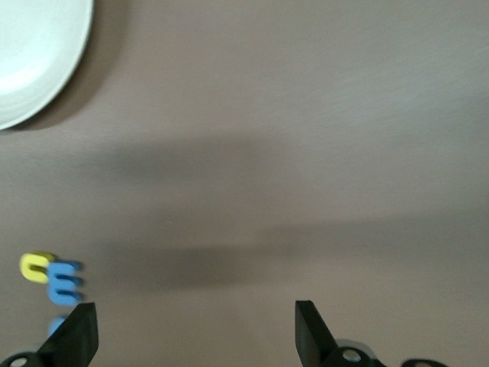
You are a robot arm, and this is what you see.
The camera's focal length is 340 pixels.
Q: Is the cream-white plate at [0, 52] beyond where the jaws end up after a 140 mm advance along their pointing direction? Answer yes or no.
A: No.
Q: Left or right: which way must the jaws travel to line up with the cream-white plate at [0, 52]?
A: I'd say left.
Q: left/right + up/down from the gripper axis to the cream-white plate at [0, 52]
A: It's 157 mm left and 149 mm up.
